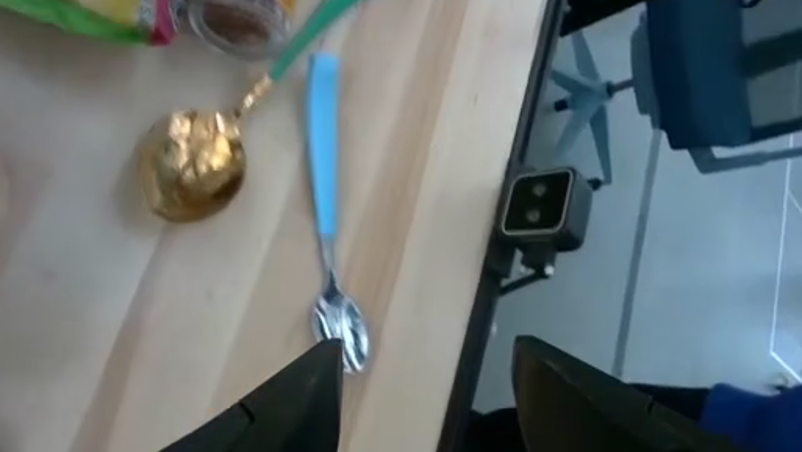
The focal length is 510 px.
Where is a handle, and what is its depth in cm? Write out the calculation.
Position in the image: (325, 66)
Edge pixels: (320, 236), (324, 53)
Span in pixels = √((324 - 320)² + (236 - 53)²) = 183 px
Actual span ≈ 8.7 cm
Distance = focal length × actual span / span in pixels = 510 × 8.7 / 183 = 24.2 cm
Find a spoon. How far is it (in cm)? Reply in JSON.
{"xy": [340, 324], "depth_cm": 24.4}
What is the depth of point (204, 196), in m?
0.194
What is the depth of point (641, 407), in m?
0.072
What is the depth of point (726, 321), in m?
2.595
